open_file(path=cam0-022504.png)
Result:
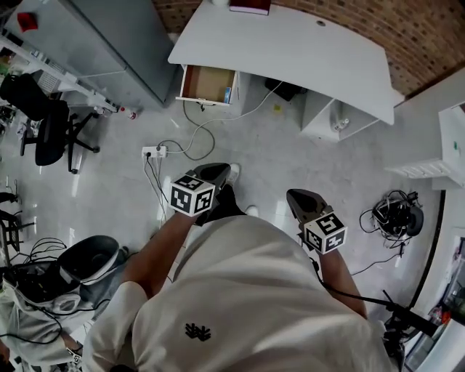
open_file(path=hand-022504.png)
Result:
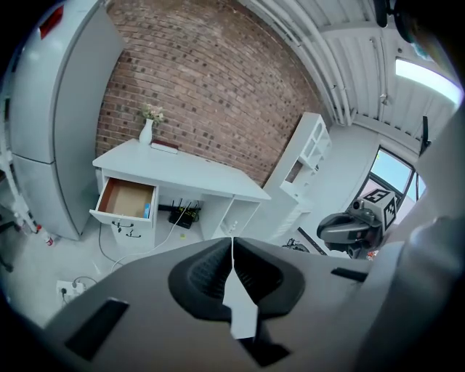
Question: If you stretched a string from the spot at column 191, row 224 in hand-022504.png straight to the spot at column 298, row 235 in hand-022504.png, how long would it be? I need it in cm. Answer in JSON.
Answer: {"estimate_cm": 241.3}

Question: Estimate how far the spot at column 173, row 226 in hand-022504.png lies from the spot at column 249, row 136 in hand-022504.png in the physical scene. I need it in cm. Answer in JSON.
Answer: {"estimate_cm": 144.7}

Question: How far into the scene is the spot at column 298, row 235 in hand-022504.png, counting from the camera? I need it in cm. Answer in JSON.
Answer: {"estimate_cm": 226.7}

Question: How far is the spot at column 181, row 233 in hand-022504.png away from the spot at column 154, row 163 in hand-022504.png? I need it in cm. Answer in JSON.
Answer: {"estimate_cm": 87.7}

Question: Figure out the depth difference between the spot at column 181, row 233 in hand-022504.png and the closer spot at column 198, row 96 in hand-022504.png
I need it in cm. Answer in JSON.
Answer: {"estimate_cm": 27.7}

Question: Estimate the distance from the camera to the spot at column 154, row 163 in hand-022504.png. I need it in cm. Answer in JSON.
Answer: {"estimate_cm": 62.7}

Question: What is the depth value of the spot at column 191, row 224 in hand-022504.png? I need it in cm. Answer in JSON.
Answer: {"estimate_cm": 127.8}

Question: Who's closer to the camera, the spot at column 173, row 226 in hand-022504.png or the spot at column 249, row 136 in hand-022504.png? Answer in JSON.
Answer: {"estimate": "spot at column 173, row 226 in hand-022504.png"}

